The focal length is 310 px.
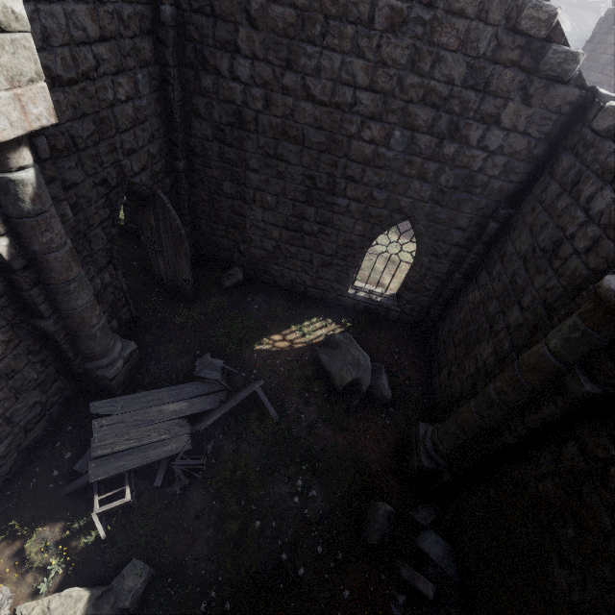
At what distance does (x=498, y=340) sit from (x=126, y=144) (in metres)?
8.94

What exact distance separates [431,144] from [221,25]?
200 inches

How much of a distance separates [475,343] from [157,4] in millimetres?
9970

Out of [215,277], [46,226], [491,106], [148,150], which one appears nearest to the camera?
[46,226]

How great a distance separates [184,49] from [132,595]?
10.5 m

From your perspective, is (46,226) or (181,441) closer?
(46,226)

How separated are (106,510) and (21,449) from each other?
216cm

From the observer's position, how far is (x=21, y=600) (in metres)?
4.96

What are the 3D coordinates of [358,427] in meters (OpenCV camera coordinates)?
(1.34, 3.11, 7.99)

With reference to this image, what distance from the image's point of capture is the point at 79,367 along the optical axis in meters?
6.51

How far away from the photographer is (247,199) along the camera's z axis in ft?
28.9

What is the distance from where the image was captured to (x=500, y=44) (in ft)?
18.8

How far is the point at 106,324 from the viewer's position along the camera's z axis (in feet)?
21.3

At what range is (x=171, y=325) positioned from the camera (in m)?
8.91

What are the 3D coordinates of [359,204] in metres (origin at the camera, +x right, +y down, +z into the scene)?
(1.39, -2.75, 8.19)

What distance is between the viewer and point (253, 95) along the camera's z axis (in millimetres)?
7008

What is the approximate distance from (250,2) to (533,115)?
6114mm

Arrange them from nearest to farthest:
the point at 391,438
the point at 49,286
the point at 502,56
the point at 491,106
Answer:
the point at 49,286 < the point at 502,56 < the point at 491,106 < the point at 391,438

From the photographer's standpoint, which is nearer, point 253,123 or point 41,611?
point 41,611

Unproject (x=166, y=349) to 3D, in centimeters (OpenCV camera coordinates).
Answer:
(-384, 114, 838)

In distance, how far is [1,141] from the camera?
136 inches

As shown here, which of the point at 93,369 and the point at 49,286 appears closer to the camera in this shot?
the point at 49,286

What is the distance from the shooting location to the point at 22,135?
3.81 m
